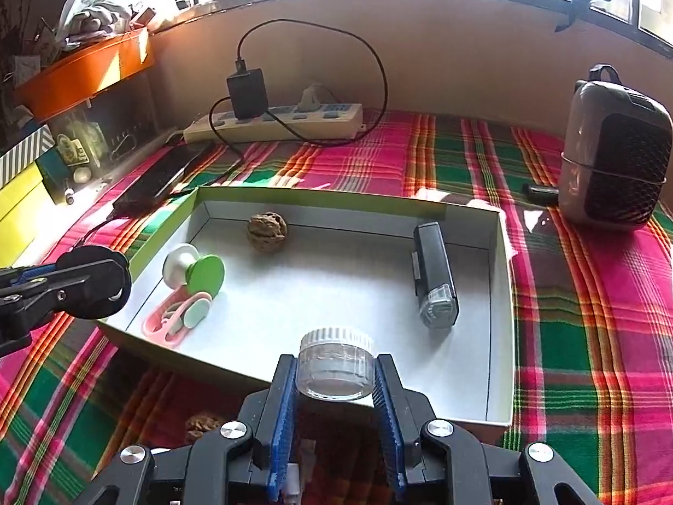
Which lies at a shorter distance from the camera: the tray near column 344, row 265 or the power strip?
tray
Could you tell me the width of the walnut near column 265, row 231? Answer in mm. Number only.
29
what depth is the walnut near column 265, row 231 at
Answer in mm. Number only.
232
